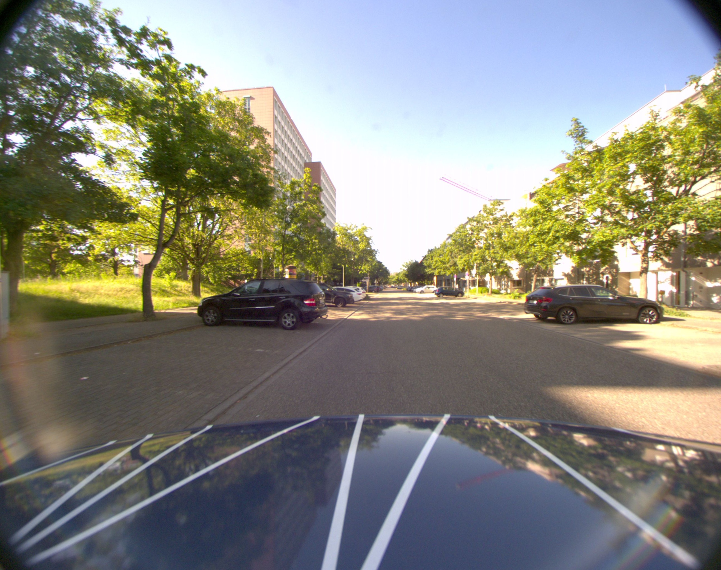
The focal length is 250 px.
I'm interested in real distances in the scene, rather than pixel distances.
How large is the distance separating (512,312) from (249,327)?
47.9ft

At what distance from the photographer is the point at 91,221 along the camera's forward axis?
23.2ft

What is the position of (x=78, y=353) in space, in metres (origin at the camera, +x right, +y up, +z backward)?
(-6.24, -1.43, -5.57)

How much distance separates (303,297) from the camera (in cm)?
850

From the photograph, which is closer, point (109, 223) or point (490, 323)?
point (109, 223)

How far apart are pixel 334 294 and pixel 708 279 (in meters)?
22.6

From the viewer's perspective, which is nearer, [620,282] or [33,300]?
[33,300]

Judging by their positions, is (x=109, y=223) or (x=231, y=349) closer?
(x=231, y=349)

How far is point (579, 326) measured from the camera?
10.1 meters

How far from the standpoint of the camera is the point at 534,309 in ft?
34.3

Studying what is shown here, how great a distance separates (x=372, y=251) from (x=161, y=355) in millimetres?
24857

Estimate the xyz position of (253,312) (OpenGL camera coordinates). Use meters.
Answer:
(-3.65, -0.82, -8.55)

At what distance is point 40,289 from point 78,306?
3.92 meters

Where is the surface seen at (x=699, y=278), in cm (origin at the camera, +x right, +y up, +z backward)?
(2018, 58, -1512)

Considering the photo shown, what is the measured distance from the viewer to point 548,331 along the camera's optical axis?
9169 mm

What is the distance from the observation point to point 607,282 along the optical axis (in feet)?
70.6

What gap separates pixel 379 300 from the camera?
28.3m

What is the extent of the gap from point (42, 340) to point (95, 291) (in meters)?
11.4

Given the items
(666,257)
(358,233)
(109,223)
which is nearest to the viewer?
(109,223)

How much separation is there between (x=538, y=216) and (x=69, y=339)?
2034 centimetres

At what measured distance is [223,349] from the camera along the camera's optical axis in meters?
6.35

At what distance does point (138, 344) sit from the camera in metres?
6.65

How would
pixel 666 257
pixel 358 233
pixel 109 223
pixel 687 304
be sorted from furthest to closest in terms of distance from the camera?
1. pixel 358 233
2. pixel 687 304
3. pixel 666 257
4. pixel 109 223
